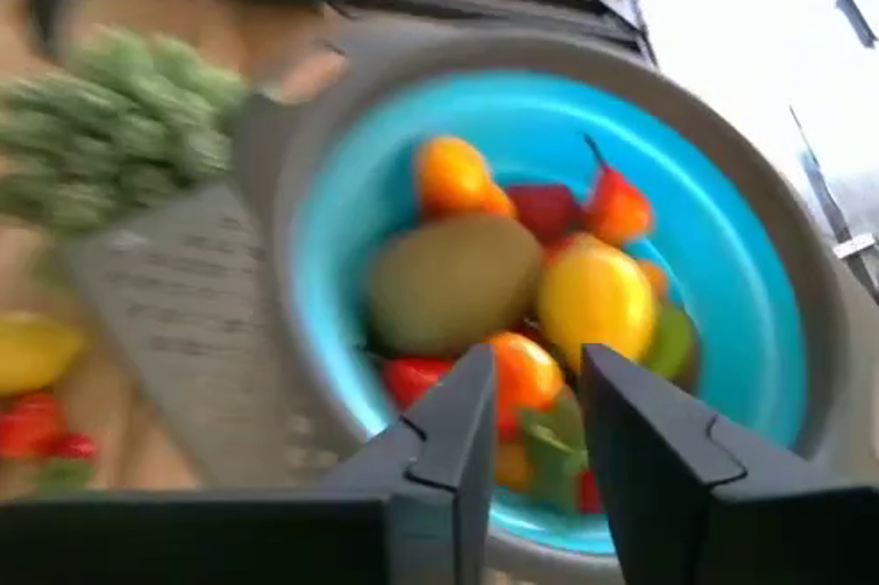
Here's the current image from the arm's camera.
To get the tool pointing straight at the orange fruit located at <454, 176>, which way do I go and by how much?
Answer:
Left 2.4 centimetres and up 1.0 centimetres.
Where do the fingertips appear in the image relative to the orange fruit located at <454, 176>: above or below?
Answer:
Below.
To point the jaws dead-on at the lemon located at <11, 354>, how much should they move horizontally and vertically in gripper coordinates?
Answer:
Left 24.8 centimetres and down 8.5 centimetres.
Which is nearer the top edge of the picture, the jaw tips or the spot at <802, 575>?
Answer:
The jaw tips.
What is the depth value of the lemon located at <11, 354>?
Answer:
Approx. 28.1 centimetres.
